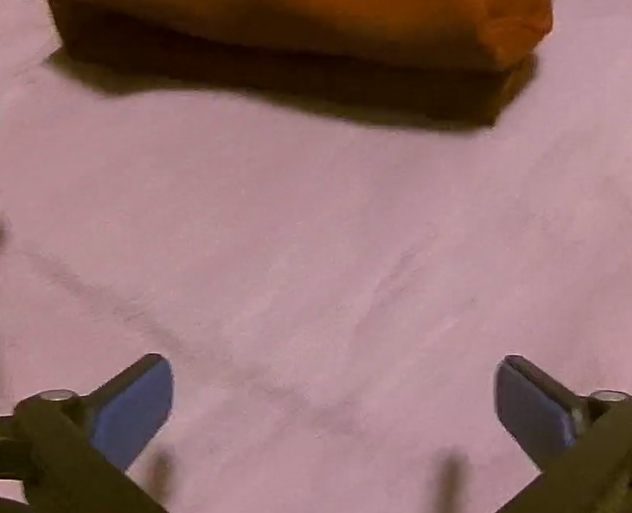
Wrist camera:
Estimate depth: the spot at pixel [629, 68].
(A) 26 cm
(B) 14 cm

A

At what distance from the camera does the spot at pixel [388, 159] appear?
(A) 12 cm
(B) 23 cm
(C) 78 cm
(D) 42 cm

B

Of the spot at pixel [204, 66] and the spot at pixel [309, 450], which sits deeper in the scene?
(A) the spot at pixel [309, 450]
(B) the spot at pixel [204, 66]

B

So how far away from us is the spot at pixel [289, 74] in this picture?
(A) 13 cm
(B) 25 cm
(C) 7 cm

B

